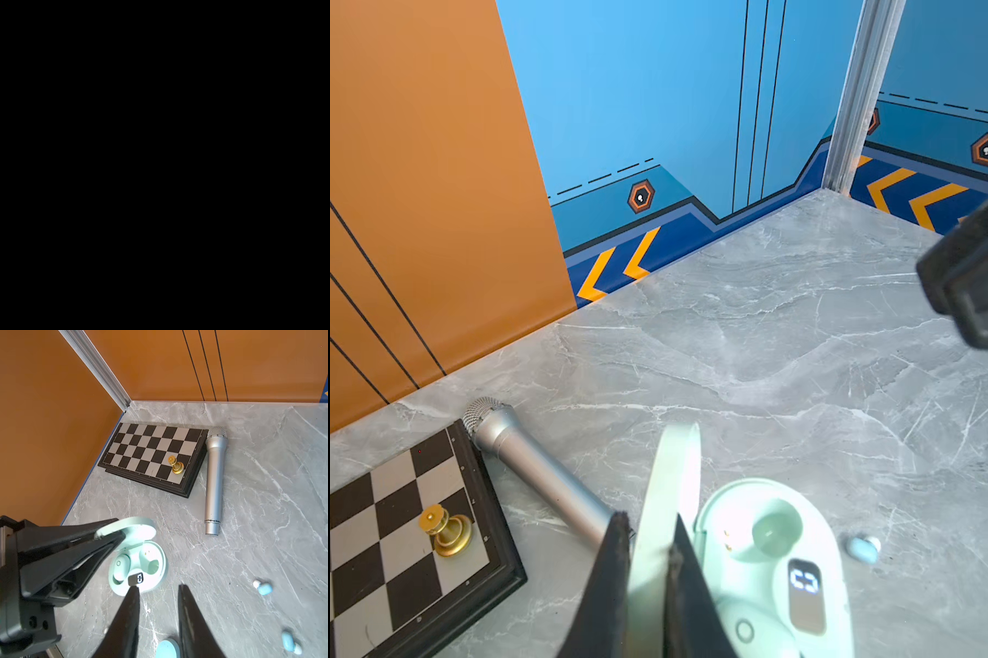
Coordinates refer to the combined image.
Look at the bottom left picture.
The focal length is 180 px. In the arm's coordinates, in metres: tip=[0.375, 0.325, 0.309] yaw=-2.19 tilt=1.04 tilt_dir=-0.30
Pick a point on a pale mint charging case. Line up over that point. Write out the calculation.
Pale mint charging case: pixel (159, 574)
Going straight down, the gripper lands at: (234, 593)
Gap right in the picture ≈ -0.030 m
Gap up in the picture ≈ 0.014 m
Picture right, in the arm's axes = (cos(yaw), sin(yaw)) = (cos(-2.19), sin(-2.19)) = (-0.580, -0.814)
Picture up, in the arm's axes = (-sin(yaw), cos(yaw)) = (0.814, -0.580)
Move = gap right × picture right + gap up × picture up = -0.030 × (-0.580, -0.814) + 0.014 × (0.814, -0.580) = (0.029, 0.016) m
Goal = tip + move = (0.375, 0.325) + (0.029, 0.016) = (0.404, 0.341) m
Distance to move = √(0.029² + 0.016²) = 0.033 m
Lined up already (within 0.02 m)? 0.033 ≥ 0.02, so no
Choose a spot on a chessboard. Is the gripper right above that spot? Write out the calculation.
Chessboard: pixel (151, 451)
Going straight down, the gripper lands at: (234, 593)
Gap right in the picture ≈ -0.146 m
Gap up in the picture ≈ 0.316 m
Picture right, in the arm's axes = (cos(yaw), sin(yaw)) = (cos(-2.19), sin(-2.19)) = (-0.580, -0.814)
Picture up, in the arm's axes = (-sin(yaw), cos(yaw)) = (0.814, -0.580)
Move = gap right × picture right + gap up × picture up = -0.146 × (-0.580, -0.814) + 0.316 × (0.814, -0.580) = (0.342, -0.064) m
Goal = tip + move = (0.375, 0.325) + (0.342, -0.064) = (0.717, 0.261) m
Distance to move = √(0.342² + (-0.064)²) = 0.348 m
Lined up (within 0.02 m)? 0.348 ≥ 0.02, so no
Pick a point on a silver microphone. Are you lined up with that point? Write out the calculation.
Silver microphone: pixel (214, 480)
Going straight down, the gripper lands at: (234, 593)
Gap right in the picture ≈ 0.002 m
Gap up in the picture ≈ 0.197 m
Picture right, in the arm's axes = (cos(yaw), sin(yaw)) = (cos(-2.19), sin(-2.19)) = (-0.580, -0.814)
Picture up, in the arm's axes = (-sin(yaw), cos(yaw)) = (0.814, -0.580)
Move = gap right × picture right + gap up × picture up = 0.002 × (-0.580, -0.814) + 0.197 × (0.814, -0.580) = (0.159, -0.116) m
Goal = tip + move = (0.375, 0.325) + (0.159, -0.116) = (0.534, 0.209) m
Distance to move = √(0.159² + (-0.116)²) = 0.197 m
Lined up (within 0.02 m)? 0.197 ≥ 0.02, so no
